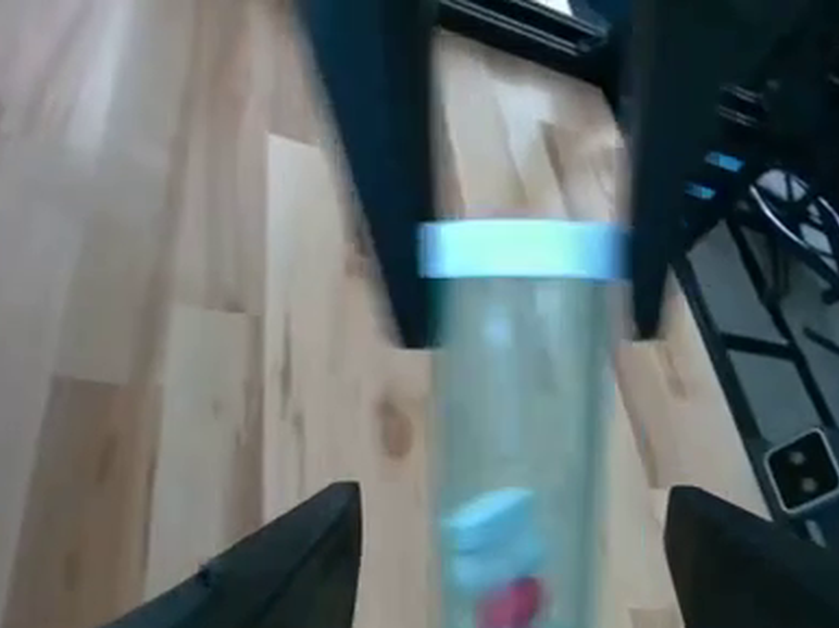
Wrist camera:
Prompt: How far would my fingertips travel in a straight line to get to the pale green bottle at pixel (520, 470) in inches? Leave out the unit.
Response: 0.7

